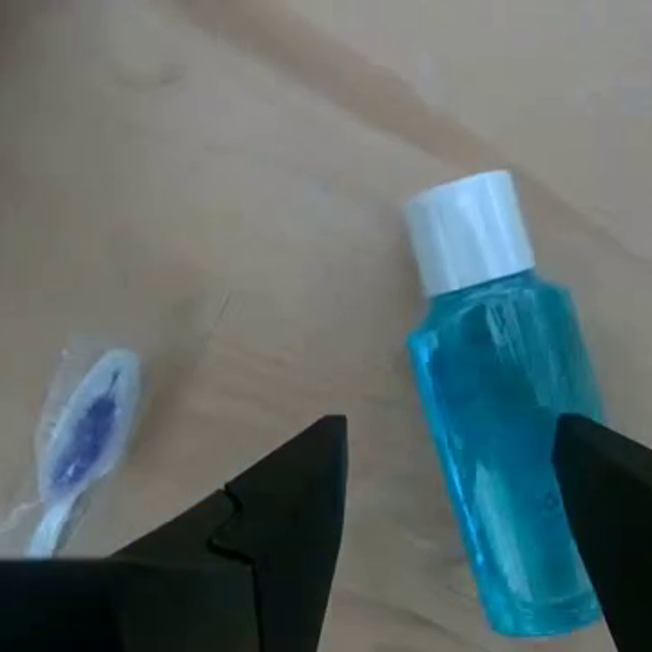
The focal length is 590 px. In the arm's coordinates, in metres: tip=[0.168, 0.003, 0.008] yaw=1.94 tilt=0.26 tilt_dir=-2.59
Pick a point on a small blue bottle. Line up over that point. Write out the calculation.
Small blue bottle: pixel (495, 343)
Going straight down, the gripper lands at: (446, 420)
Gap right in the picture ~ 0.010 m
Gap up in the picture ~ 0.017 m
Picture right, in the arm's axes = (cos(yaw), sin(yaw)) = (cos(1.94), sin(1.94)) = (-0.361, 0.933)
Picture up, in the arm's axes = (-sin(yaw), cos(yaw)) = (-0.933, -0.361)
Move = gap right * picture right + gap up * picture up = 0.010 * (-0.361, 0.933) + 0.017 * (-0.933, -0.361) = (-0.019, 0.003) m
Goal = tip + move = (0.168, 0.003) + (-0.019, 0.003) = (0.149, 0.006) m
Distance to move = sqrt((-0.019)**2 + 0.003**2) = 0.019 m
Already lined up (within 0.02 m)? 0.019 < 0.02, so yes
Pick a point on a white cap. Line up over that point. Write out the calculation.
White cap: pixel (464, 216)
Going straight down, the gripper lands at: (446, 420)
Gap right in the picture ~ 0.004 m
Gap up in the picture ~ 0.041 m
Picture right, in the arm's axes = (cos(yaw), sin(yaw)) = (cos(1.94), sin(1.94)) = (-0.361, 0.933)
Picture up, in the arm's axes = (-sin(yaw), cos(yaw)) = (-0.933, -0.361)
Move = gap right * picture right + gap up * picture up = 0.004 * (-0.361, 0.933) + 0.041 * (-0.933, -0.361) = (-0.040, -0.011) m
Goal = tip + move = (0.168, 0.003) + (-0.040, -0.011) = (0.128, -0.008) m
Distance to move = sqrt((-0.040)**2 + (-0.011)**2) = 0.041 m
Already lined up (within 0.02 m)? 0.041 >= 0.02, so no
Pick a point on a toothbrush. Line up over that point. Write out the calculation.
Toothbrush: pixel (82, 455)
Going straight down, the gripper lands at: (446, 420)
Gap right in the picture ~ -0.084 m
Gap up in the picture ~ -0.012 m
Picture right, in the arm's axes = (cos(yaw), sin(yaw)) = (cos(1.94), sin(1.94)) = (-0.361, 0.933)
Picture up, in the arm's axes = (-sin(yaw), cos(yaw)) = (-0.933, -0.361)
Move = gap right * picture right + gap up * picture up = -0.084 * (-0.361, 0.933) + (-0.012) * (-0.933, -0.361) = (0.042, -0.074) m
Goal = tip + move = (0.168, 0.003) + (0.042, -0.074) = (0.210, -0.071) m
Distance to move = sqrt(0.042**2 + (-0.074)**2) = 0.085 m
Already lined up (within 0.02 m)? 0.085 >= 0.02, so no
